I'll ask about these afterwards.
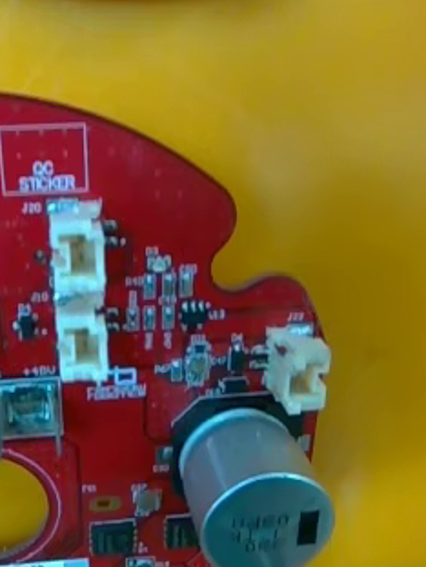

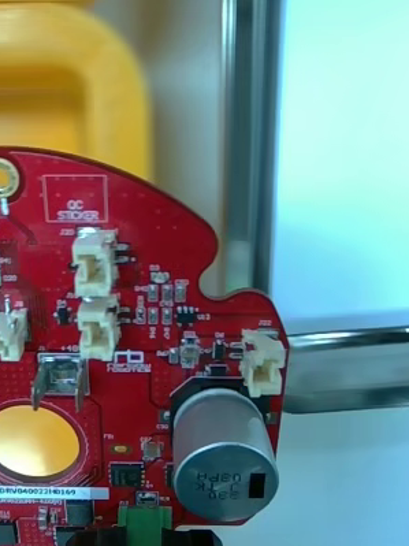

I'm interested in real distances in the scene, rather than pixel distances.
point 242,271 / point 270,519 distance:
15 cm
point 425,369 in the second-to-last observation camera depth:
11 cm
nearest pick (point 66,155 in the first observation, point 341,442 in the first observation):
Point 66,155 in the first observation
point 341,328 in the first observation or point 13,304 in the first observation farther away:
Point 341,328 in the first observation
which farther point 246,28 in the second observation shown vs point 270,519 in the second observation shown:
Point 270,519 in the second observation shown
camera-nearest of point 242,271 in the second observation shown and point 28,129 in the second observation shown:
Point 28,129 in the second observation shown
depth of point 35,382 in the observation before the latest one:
9 cm
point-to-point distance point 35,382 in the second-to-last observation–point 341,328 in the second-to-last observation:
5 cm
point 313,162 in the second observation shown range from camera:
23 cm
